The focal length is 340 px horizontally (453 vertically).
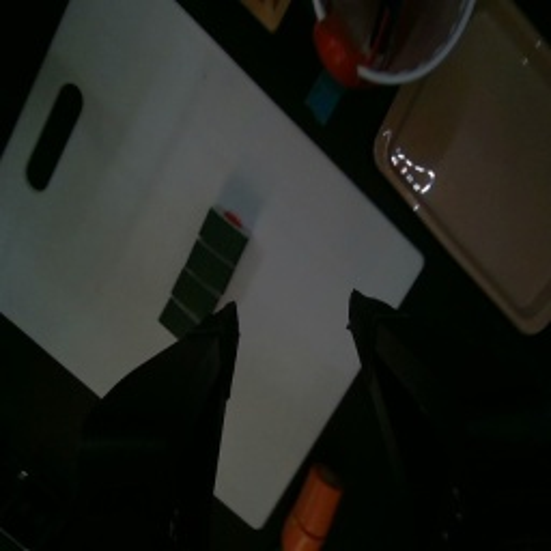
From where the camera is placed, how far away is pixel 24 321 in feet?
1.007

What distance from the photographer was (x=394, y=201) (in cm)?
29.6

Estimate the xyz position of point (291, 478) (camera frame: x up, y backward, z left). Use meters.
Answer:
(-0.150, -0.330, -0.014)

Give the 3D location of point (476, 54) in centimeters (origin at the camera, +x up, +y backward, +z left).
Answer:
(13.9, -28.0, -16.7)

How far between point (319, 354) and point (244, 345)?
0.070m

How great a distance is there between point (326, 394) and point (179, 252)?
168 mm

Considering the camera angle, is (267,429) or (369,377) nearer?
(369,377)

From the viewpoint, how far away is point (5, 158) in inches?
11.34

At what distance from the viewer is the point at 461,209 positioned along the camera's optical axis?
0.296 metres

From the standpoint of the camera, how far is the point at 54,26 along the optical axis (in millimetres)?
276

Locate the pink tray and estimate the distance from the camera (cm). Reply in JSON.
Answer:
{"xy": [485, 196], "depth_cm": 29.4}

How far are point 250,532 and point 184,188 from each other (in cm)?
26.1

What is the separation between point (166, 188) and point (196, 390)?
0.231 m

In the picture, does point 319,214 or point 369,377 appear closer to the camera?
point 369,377

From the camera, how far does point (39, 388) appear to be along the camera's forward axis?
0.316 meters

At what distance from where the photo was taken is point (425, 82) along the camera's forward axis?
0.928 ft

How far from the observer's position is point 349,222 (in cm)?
29.9
